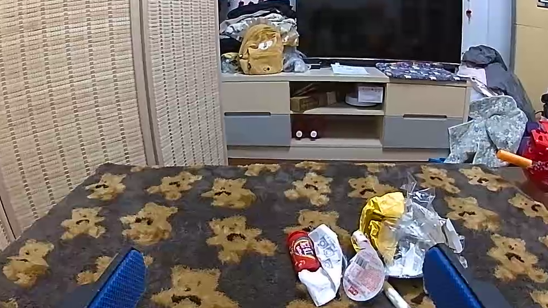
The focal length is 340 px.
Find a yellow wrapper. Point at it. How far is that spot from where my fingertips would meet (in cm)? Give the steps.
Where the fingertips would meet: pixel (286, 241), depth ~ 13.1 cm
Yellow wrapper: pixel (379, 216), depth ~ 47.3 cm
Forward = object depth - fingertip depth = 47.3 - 13.1 = 34.2 cm
Right of the fingertips ~ 13.3 cm
Down from the fingertips ~ 5.8 cm
Total distance = sqrt(forward**2 + right**2 + down**2) = sqrt(34.2**2 + 13.3**2 + 5.8**2) = 37.2 cm
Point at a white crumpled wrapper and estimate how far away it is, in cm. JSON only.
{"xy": [326, 267], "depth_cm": 43.6}
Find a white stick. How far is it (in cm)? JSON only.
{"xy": [402, 304], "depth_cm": 37.7}
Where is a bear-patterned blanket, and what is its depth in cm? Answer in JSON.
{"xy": [197, 232], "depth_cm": 55.8}
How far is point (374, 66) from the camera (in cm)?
191.9
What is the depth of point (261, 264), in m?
0.480
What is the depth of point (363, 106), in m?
1.826
